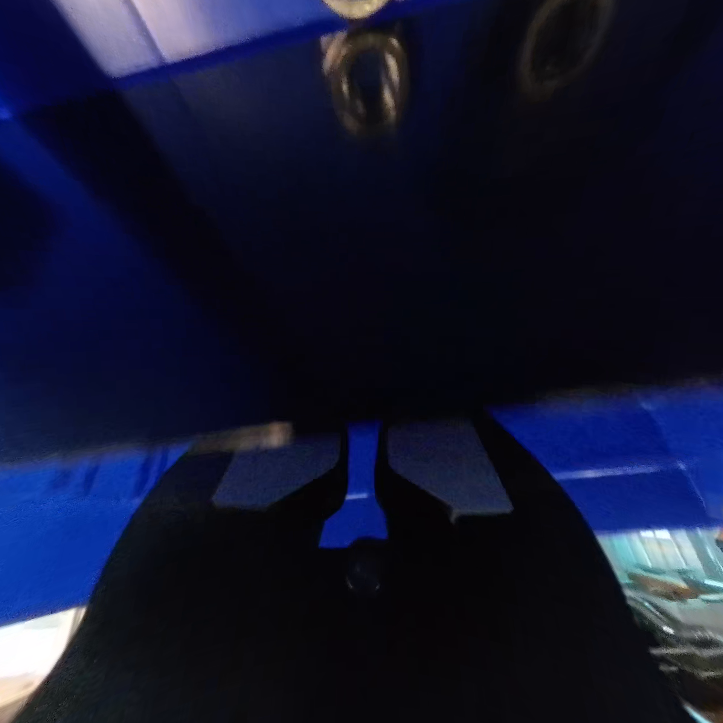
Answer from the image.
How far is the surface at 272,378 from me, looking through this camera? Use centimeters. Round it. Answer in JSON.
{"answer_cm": 7}
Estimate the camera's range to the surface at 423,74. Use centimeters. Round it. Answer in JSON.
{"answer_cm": 6}
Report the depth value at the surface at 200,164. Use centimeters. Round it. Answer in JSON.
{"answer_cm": 6}
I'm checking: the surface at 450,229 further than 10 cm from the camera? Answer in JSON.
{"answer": false}
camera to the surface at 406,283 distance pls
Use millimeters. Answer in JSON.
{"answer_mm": 73}
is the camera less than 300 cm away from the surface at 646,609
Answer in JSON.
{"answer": false}
